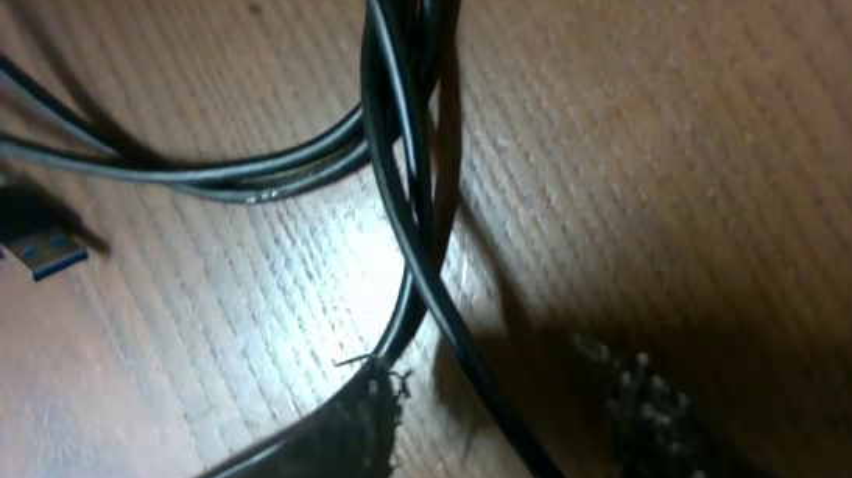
Input: What lateral offset do the fingertips have to make up to be aligned with the black USB plug?
A. left 4.4 inches
B. right 4.4 inches
Output: A. left 4.4 inches
Input: What is the vertical displacement of the black USB plug from the gripper axis in the tool frame?
Output: Up 0.6 inches.
Input: how far forward must the claw go to be level with the black USB plug
A. 0.3 inches
B. 1.5 inches
C. 0.2 inches
D. 0.7 inches
Output: B. 1.5 inches
